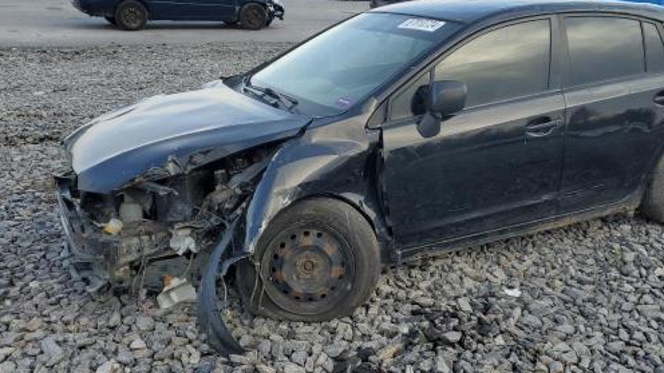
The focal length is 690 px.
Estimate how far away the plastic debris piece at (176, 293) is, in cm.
368.9
